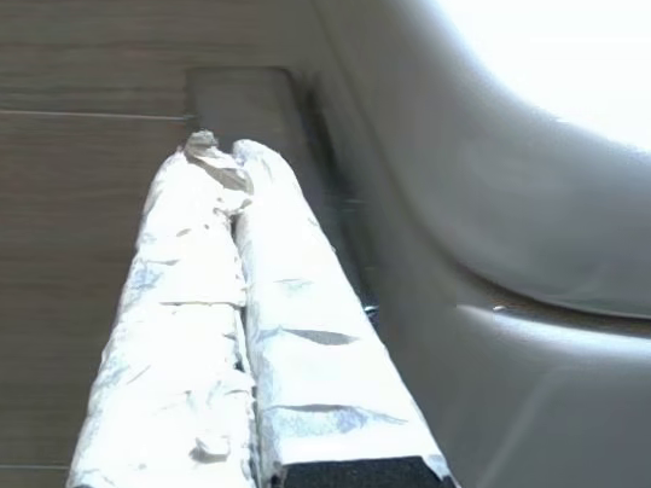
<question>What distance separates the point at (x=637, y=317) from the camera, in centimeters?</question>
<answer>12.4 cm from the camera.</answer>
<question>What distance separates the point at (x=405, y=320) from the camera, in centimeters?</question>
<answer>14.4 cm from the camera.</answer>
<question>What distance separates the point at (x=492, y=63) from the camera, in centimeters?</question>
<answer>12.0 cm from the camera.</answer>
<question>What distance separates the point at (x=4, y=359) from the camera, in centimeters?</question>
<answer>50.0 cm from the camera.</answer>
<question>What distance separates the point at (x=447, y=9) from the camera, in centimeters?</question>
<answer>12.9 cm from the camera.</answer>
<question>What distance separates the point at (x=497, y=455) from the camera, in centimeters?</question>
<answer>13.8 cm from the camera.</answer>
